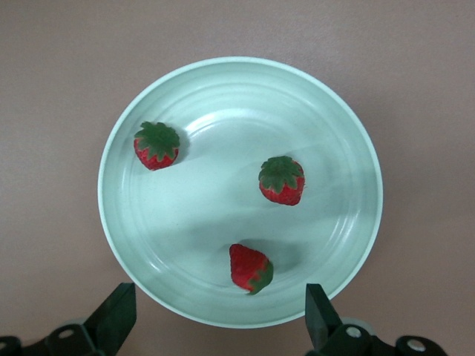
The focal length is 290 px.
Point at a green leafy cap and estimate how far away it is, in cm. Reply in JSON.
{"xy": [279, 170], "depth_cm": 19.4}
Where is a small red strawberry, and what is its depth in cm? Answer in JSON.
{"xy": [157, 141], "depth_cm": 18.9}
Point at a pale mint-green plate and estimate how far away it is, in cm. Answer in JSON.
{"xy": [240, 111], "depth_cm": 20.4}
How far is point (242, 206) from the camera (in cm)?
22.2
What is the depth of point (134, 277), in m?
0.215
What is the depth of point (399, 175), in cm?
21.6
